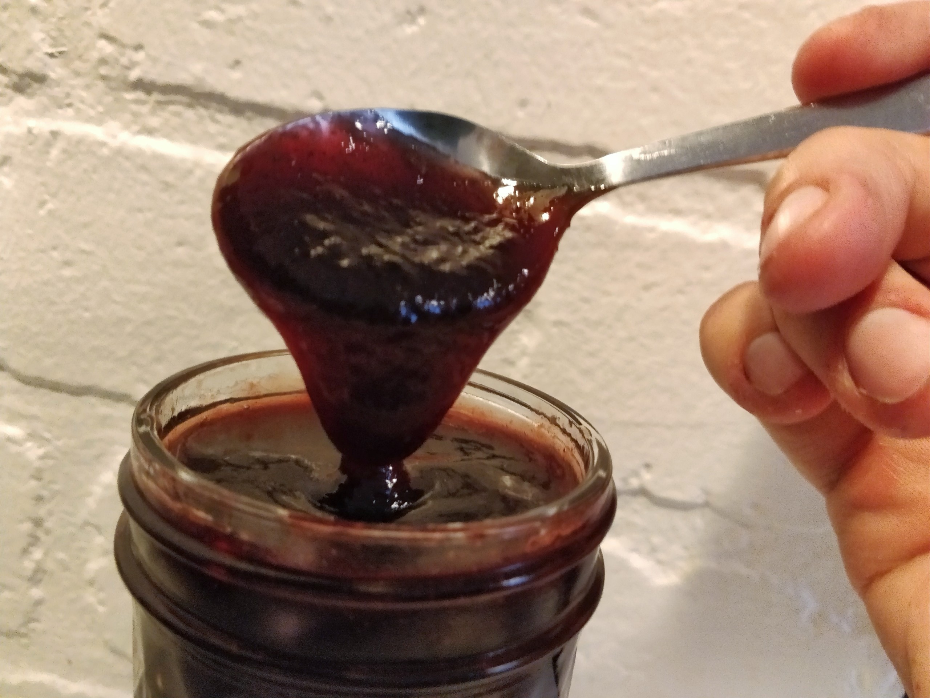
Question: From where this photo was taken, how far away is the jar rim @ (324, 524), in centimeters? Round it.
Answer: 16 centimeters, roughly.

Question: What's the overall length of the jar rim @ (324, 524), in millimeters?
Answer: Approximately 66 millimeters.

